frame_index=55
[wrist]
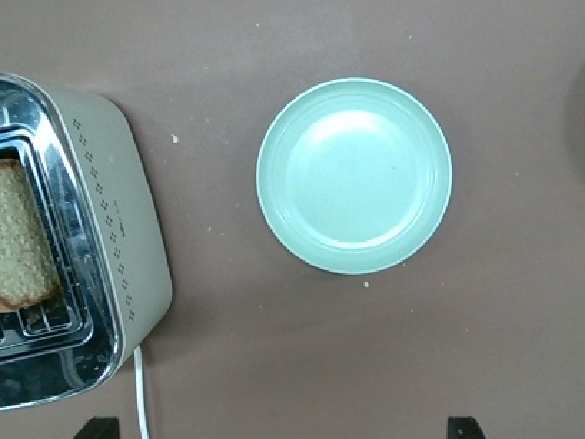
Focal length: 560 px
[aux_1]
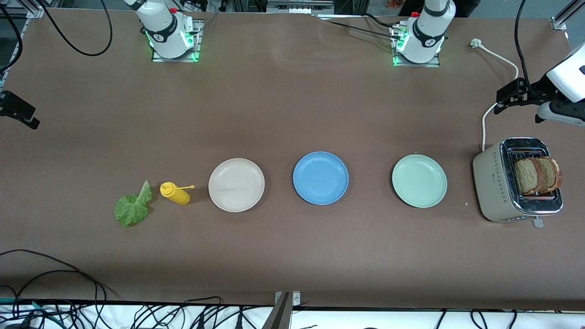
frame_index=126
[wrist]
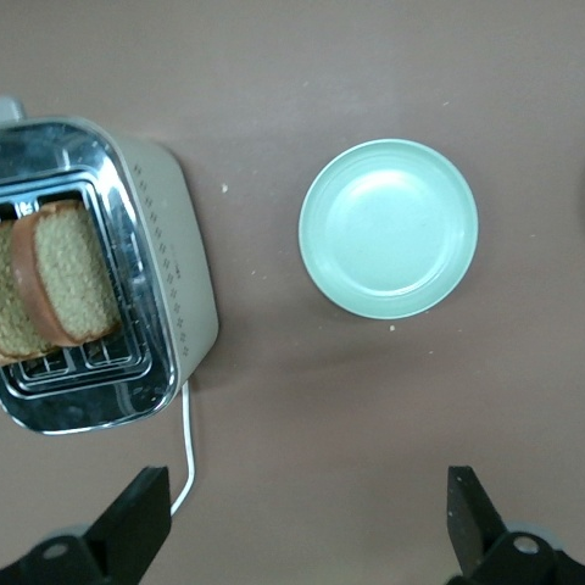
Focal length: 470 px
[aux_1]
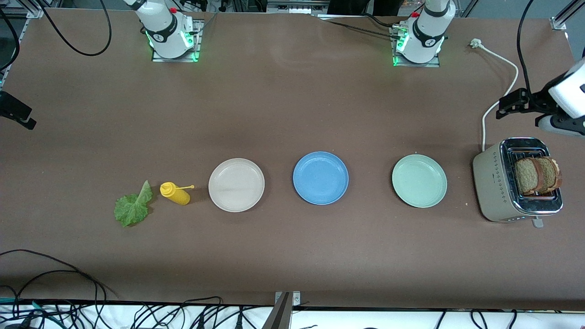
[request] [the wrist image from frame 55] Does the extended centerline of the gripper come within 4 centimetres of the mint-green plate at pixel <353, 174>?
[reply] no
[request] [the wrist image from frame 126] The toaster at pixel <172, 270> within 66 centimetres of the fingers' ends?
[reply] yes
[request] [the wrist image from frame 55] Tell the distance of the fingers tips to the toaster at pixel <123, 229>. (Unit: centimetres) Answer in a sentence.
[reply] Distance is 34.6 centimetres.
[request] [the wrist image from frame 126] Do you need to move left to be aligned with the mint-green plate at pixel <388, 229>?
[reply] no
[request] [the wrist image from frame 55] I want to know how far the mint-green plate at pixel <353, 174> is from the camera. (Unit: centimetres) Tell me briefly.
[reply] About 58.0 centimetres.
